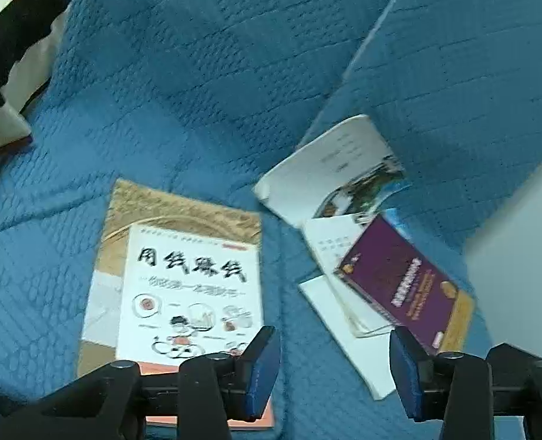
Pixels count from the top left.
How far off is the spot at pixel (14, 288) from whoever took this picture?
Around 40.0cm.
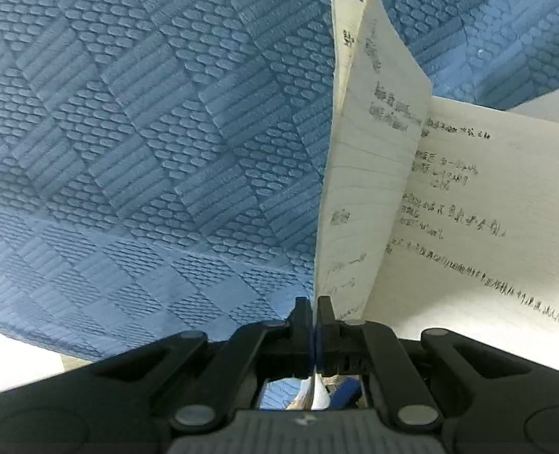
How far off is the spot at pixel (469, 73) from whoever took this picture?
Around 25.4cm.
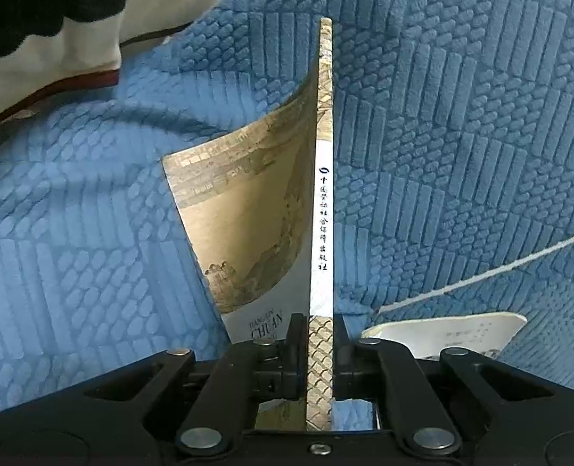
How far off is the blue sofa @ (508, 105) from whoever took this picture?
Around 29.4cm.
